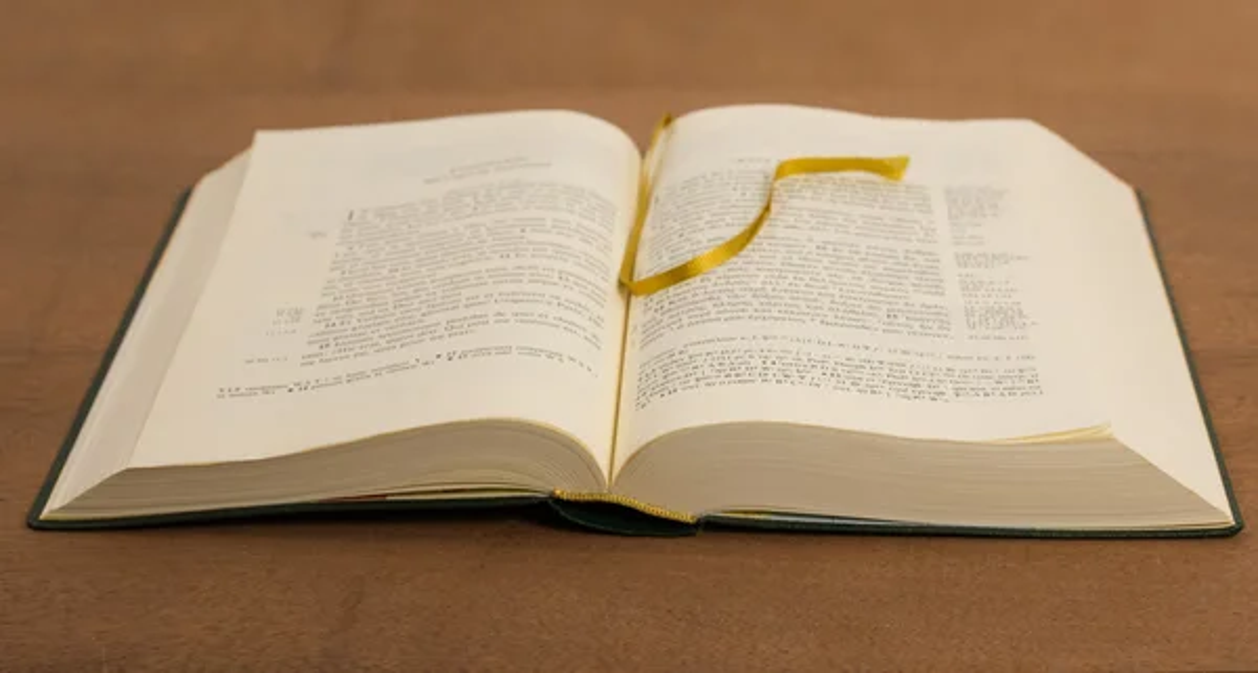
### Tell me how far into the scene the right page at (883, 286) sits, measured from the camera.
52.0 centimetres.

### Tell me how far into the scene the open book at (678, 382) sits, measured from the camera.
49.4 centimetres.

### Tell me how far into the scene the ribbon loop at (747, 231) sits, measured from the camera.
53.3 centimetres.

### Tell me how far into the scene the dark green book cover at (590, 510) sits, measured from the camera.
49.5 centimetres.

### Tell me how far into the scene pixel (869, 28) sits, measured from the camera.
67.6 centimetres.

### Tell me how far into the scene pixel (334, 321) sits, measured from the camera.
51.9 centimetres.

